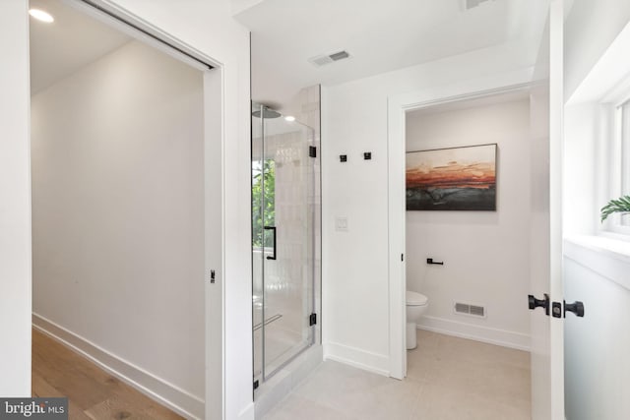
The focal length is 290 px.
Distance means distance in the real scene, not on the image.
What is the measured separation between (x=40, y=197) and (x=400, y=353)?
3674 mm

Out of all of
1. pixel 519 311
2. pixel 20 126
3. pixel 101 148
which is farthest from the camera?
pixel 519 311

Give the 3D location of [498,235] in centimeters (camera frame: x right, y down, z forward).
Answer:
(178, 25, 278)

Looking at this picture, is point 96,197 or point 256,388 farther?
point 96,197

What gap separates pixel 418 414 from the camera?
1801mm

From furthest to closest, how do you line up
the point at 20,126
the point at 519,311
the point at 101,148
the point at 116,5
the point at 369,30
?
1. the point at 519,311
2. the point at 101,148
3. the point at 369,30
4. the point at 116,5
5. the point at 20,126

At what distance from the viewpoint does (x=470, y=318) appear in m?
2.89

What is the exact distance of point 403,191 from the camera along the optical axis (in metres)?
2.21

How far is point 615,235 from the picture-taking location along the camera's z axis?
1390 mm

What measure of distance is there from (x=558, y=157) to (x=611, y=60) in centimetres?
47

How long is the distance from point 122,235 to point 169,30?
149cm

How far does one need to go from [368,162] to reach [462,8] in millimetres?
1115

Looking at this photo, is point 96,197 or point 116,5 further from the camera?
point 96,197

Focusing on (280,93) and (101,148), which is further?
(280,93)

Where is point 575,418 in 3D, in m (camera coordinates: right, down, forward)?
(1.33, 1.06, 1.47)

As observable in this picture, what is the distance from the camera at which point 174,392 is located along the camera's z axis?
184cm

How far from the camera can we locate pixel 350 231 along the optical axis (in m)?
2.43

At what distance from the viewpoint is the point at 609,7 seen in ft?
3.39

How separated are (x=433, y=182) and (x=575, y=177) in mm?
1469

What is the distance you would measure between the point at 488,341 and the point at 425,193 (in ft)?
5.12

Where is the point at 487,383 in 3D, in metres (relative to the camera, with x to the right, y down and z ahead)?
(1.27, 1.27, 2.12)

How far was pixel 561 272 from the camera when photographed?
107cm

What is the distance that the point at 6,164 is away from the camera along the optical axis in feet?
2.74
